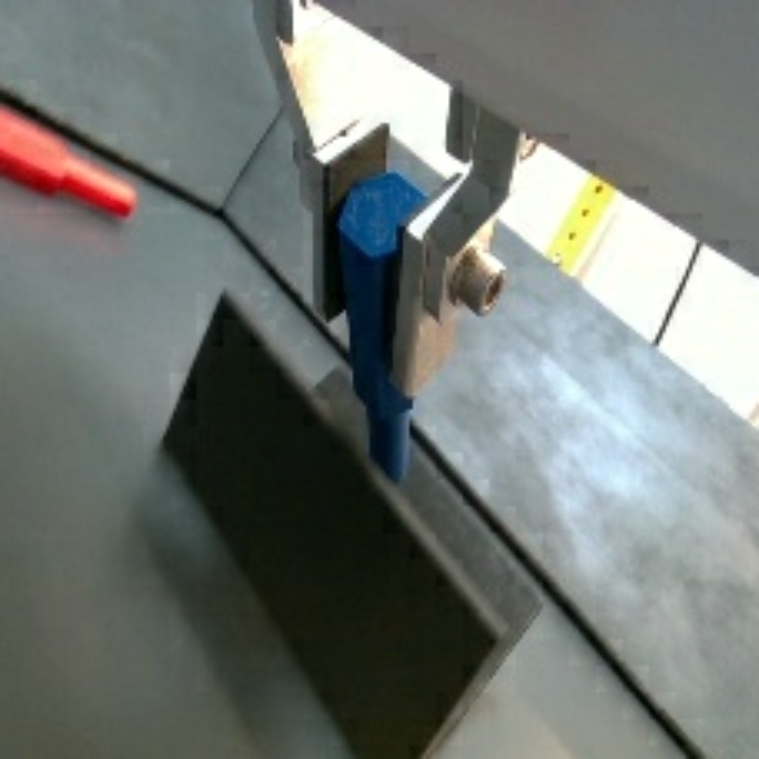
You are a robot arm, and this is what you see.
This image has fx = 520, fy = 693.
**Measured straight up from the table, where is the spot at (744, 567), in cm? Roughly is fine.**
Its height is 8 centimeters.

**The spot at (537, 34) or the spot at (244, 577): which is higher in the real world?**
It's the spot at (537, 34).

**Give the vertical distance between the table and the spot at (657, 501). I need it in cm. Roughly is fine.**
It's 7 centimeters up.

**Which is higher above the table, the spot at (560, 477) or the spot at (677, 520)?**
The spot at (677, 520) is higher.

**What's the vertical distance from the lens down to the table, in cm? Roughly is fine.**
It's 9 centimeters up.

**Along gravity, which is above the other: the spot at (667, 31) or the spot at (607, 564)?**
It's the spot at (667, 31).

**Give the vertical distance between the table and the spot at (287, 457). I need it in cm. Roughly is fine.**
Its height is 3 centimeters.

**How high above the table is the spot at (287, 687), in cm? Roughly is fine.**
Its height is 0 centimeters.

